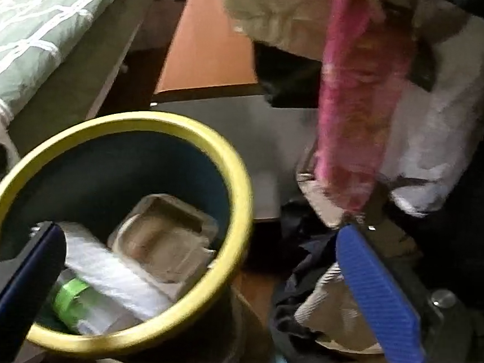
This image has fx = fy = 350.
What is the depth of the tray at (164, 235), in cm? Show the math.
Actual span ≈ 7.4 cm
Edges: (142, 271), (195, 208)
Span in pixels = √((195 − 142)² + (271 − 208)²) = 82 px
Depth = focal length × actual span ÷ span in pixels = 350 × 7.4 ÷ 82 = 31.6 cm
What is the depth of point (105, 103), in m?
1.876
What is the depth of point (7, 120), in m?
0.728
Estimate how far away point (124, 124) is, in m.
0.339
